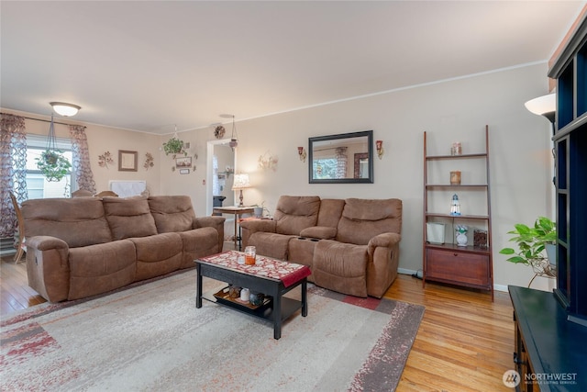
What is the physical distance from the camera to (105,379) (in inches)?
60.1

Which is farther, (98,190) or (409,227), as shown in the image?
(98,190)

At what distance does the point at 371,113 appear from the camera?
12.3 ft

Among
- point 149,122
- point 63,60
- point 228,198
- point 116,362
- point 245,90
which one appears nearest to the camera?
point 116,362

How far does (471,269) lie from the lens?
2.78 meters

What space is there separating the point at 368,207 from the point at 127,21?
9.94ft

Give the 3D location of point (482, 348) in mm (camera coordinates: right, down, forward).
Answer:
(1320, 1061, 1867)

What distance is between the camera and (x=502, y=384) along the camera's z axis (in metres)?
1.53

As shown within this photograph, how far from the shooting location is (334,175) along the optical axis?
4.07 m

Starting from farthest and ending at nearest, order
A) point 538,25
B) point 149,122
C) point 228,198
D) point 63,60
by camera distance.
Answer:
point 228,198, point 149,122, point 63,60, point 538,25

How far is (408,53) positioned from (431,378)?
267 cm

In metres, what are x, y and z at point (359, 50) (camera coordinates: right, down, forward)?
(0.62, -1.38, 2.54)

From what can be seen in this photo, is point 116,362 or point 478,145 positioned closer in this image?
point 116,362

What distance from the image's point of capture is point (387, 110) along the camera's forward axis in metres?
3.62

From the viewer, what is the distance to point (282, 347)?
1.85 meters

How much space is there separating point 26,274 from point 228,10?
3950mm

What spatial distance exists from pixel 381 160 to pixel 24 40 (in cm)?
392

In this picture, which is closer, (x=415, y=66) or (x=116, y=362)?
(x=116, y=362)

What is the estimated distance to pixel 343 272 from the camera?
107 inches

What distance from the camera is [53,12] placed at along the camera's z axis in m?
2.01

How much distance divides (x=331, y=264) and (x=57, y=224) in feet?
9.65

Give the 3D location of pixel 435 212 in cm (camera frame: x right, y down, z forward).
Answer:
(174, 20, 328)

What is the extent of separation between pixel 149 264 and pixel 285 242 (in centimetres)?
160
